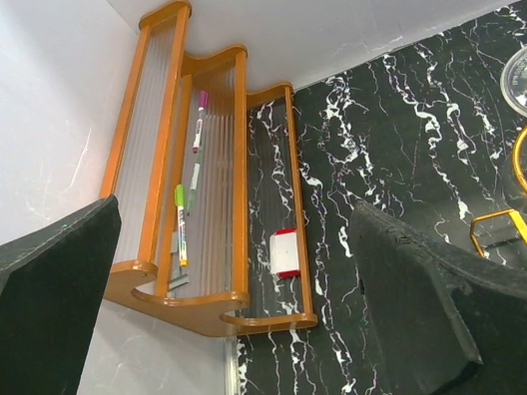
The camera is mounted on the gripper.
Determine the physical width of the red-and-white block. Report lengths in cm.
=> Measured across, the red-and-white block comes to 4.5 cm.
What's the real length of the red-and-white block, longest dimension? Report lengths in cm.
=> End to end, the red-and-white block spans about 8.0 cm.
